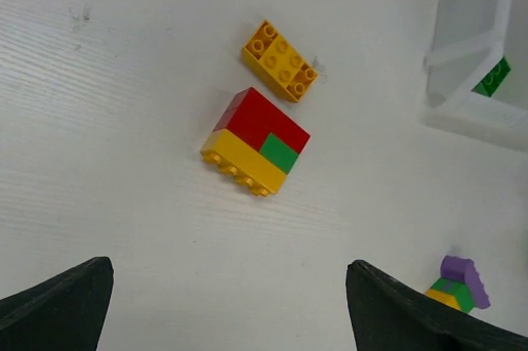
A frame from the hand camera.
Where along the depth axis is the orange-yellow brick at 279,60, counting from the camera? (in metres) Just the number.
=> 0.318
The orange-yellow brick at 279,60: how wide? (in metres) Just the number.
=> 0.035
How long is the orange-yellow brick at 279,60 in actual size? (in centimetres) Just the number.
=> 6.1
